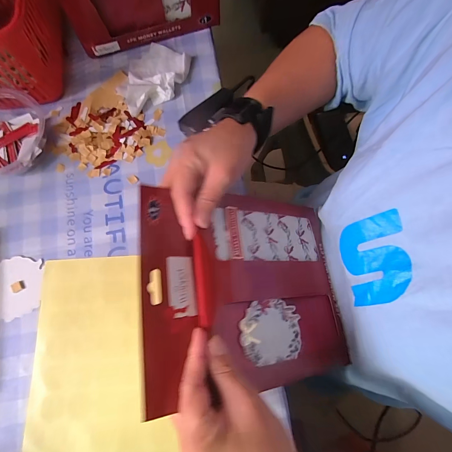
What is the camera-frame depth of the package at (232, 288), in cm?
28.5
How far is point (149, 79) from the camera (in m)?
0.37
